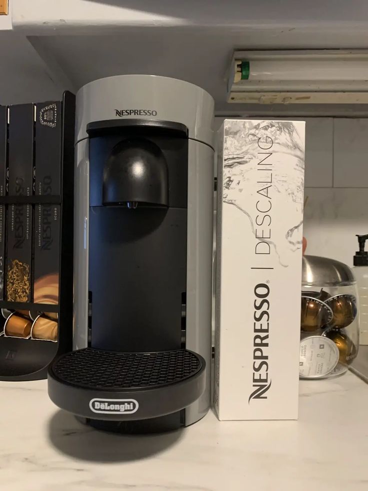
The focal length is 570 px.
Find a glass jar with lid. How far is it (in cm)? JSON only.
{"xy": [328, 318], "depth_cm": 75.1}
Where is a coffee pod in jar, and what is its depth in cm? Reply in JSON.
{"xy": [317, 357], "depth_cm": 73.3}
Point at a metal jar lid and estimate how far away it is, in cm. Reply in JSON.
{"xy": [325, 272], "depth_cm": 76.8}
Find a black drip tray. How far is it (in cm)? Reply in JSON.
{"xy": [125, 382], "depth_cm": 54.8}
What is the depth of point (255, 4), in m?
0.675
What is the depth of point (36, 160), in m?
0.735
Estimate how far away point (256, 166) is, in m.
0.621
